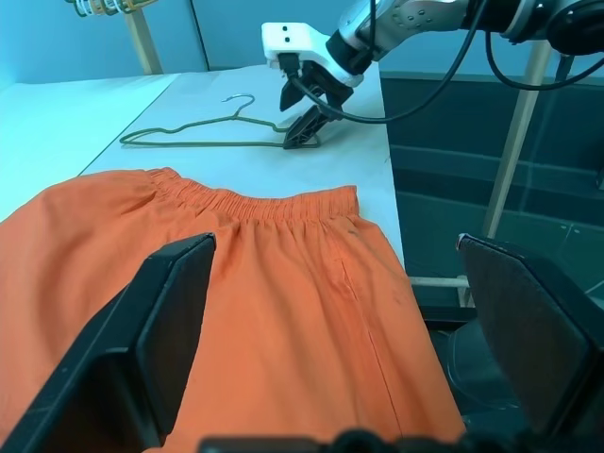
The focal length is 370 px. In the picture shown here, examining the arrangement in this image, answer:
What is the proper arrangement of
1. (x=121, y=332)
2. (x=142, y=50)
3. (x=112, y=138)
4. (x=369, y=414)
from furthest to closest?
(x=142, y=50) → (x=112, y=138) → (x=369, y=414) → (x=121, y=332)

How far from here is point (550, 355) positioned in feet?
0.220

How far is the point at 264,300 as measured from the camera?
0.773 feet

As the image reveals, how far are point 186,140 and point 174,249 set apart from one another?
0.445 m

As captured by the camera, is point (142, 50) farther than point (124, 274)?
Yes

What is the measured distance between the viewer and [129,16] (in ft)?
2.247

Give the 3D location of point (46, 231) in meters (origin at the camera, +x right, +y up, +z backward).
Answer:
(-0.217, -0.004, -0.316)

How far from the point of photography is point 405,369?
0.653 feet

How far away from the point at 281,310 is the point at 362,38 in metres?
0.275

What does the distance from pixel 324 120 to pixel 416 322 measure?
0.886 ft

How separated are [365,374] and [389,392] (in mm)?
16

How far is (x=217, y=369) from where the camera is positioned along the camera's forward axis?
215 millimetres

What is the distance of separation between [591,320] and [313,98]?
350 millimetres

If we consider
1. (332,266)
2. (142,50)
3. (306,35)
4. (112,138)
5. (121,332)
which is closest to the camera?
(121,332)

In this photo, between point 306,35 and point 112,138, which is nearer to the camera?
point 306,35

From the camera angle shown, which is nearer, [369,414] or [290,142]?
[369,414]

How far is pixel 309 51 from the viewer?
367 mm

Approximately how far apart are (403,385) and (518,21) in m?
0.325

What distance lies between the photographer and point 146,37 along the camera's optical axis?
2.388 ft

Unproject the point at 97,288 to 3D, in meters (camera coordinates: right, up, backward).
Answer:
(-0.155, -0.047, -0.284)

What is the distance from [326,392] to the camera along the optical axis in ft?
0.642

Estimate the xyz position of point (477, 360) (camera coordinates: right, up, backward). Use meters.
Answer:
(0.188, -0.141, -0.390)

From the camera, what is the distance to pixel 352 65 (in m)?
0.378
